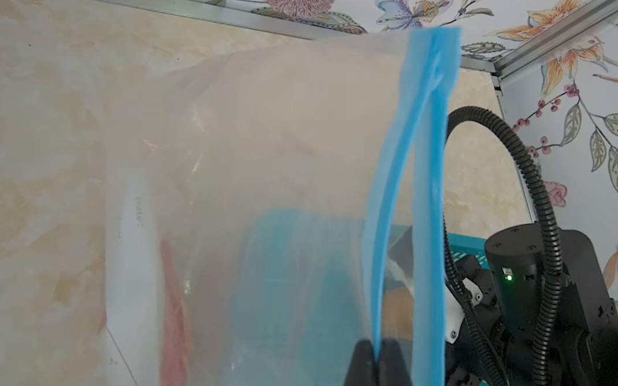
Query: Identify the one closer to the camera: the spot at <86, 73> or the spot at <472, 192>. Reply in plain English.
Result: Comparing the spot at <86, 73> and the spot at <472, 192>, the smaller distance from the camera belongs to the spot at <86, 73>.
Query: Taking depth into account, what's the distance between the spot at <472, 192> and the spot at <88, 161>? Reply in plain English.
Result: The real-world distance between the spot at <472, 192> and the spot at <88, 161> is approximately 0.489 m.
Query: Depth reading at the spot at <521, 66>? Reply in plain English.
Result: The spot at <521, 66> sits 0.696 m from the camera.
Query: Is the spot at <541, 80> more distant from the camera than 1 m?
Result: No
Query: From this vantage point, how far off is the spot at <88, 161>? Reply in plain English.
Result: The spot at <88, 161> has a depth from the camera of 0.383 m.
